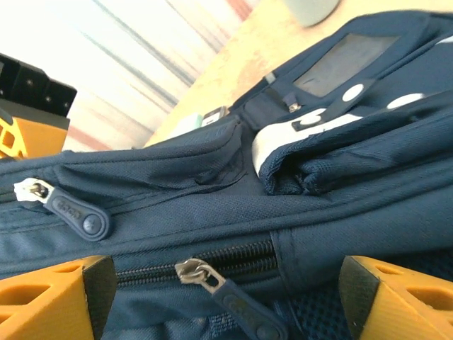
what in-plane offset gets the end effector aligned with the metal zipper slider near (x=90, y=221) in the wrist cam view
5.5 cm to the left, 0.7 cm up
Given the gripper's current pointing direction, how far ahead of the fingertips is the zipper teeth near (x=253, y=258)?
1.1 cm
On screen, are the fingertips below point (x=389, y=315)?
no
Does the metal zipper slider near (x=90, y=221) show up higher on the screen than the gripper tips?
yes
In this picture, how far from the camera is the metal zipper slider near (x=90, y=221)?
10.9 cm
